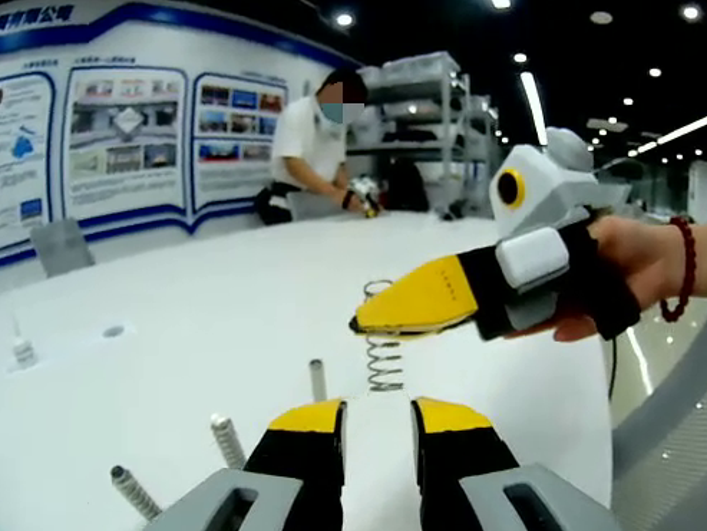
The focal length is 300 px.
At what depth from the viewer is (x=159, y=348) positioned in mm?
338

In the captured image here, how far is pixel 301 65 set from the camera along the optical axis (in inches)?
99.71

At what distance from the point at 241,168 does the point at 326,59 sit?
1623 millimetres

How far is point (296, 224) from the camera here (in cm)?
135.5

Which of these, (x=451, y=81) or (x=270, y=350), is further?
(x=451, y=81)

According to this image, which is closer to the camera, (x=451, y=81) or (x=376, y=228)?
(x=376, y=228)

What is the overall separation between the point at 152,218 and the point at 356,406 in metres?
2.17

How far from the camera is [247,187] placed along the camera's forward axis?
2425 millimetres

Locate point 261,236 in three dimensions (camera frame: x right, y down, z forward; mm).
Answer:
(-341, -107, 1089)

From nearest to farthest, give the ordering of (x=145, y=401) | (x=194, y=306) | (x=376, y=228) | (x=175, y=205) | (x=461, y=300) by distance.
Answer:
(x=461, y=300) < (x=145, y=401) < (x=194, y=306) < (x=376, y=228) < (x=175, y=205)

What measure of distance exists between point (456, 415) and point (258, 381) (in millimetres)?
256

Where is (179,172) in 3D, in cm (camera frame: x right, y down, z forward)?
(-128.7, -66.6, 190.3)

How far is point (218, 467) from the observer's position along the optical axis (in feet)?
0.59

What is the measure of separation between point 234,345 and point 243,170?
230.9cm

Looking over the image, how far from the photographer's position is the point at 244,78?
6.898 ft

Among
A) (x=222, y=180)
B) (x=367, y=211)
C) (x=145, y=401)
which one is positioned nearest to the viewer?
(x=145, y=401)

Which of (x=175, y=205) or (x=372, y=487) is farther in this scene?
(x=175, y=205)

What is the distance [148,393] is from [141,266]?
620 millimetres

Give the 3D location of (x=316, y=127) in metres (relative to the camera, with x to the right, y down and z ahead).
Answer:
(-0.198, -0.703, 1.431)

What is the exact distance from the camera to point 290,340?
37.7 cm

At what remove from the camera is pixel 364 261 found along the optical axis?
742mm

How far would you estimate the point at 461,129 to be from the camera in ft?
9.63

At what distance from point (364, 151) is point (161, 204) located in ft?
5.54
